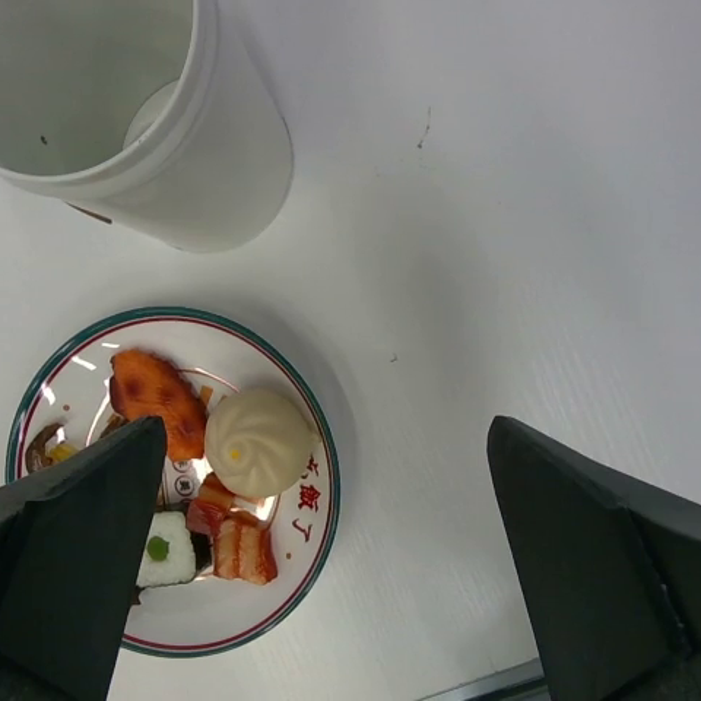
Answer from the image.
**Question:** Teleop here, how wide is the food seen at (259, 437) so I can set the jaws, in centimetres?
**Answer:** 5.4 cm

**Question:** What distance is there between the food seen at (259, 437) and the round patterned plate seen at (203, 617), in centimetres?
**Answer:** 12.2 cm

